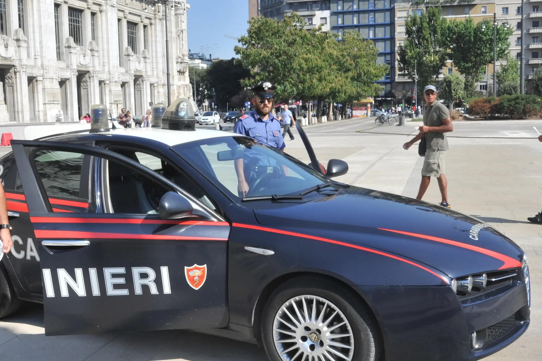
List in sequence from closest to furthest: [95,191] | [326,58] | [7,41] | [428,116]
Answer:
[95,191]
[428,116]
[7,41]
[326,58]

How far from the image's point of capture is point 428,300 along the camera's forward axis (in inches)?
142

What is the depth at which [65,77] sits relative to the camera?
55869mm

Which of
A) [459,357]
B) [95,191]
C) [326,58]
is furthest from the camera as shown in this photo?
[326,58]

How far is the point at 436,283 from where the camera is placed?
3606mm

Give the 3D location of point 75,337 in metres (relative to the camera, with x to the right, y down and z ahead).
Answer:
(-1.48, 1.18, 5.05)

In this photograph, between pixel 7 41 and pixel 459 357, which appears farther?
pixel 7 41

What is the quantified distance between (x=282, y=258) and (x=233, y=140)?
1.64m

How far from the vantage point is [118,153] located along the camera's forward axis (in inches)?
176

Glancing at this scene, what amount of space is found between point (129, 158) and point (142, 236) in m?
0.62

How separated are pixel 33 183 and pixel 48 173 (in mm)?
363

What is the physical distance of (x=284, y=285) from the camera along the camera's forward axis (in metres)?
3.90

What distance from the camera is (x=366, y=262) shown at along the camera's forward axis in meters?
3.70

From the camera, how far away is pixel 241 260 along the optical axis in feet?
13.1

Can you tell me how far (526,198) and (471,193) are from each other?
0.91 meters

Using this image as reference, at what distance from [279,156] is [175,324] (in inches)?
69.5

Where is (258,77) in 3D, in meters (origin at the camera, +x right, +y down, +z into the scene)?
(-1.07, -8.87, 58.49)

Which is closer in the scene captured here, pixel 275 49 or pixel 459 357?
pixel 459 357

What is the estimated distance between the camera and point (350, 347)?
3.77 meters

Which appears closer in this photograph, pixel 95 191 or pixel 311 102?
pixel 95 191

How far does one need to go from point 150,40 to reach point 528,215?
66.7 meters

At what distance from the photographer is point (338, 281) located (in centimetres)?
377

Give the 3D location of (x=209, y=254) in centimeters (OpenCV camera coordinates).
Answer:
(-37, 45, 406)
